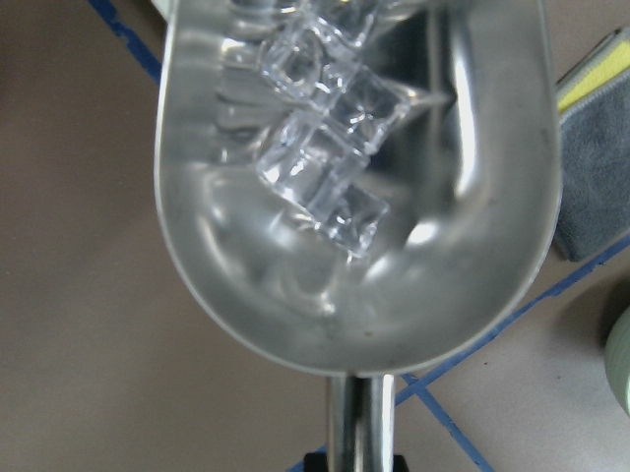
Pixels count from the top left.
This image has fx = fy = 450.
Prompt: quick check: point 385,304 or point 159,334 closer to cam?
Response: point 385,304

Prompt: depth from camera for point 175,365
[m]
Response: 0.342

Prompt: So how far away from us is point 385,446 in this picture, in m?
Response: 0.103

Prompt: Depth to point 451,331, please. [m]
Response: 0.117

Prompt: Give me the range from the camera to point 220,204. [m]
Response: 0.137

Prompt: What distance is point 428,373 from the camera at, in m?
Response: 0.376

